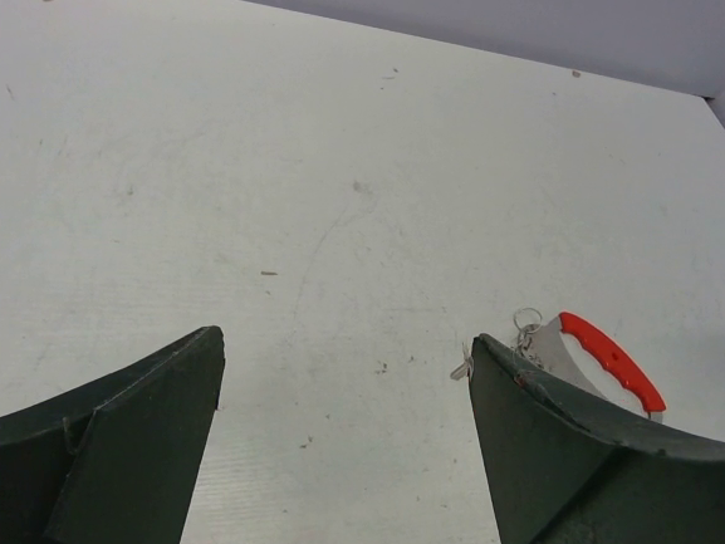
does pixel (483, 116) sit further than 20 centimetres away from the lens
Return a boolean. True
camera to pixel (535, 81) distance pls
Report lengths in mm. 659 millimetres.
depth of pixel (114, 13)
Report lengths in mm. 482 millimetres.
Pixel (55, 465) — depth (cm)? 6.9 centimetres.
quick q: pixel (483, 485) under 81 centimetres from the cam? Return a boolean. True
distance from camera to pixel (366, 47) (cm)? 58.1 centimetres.
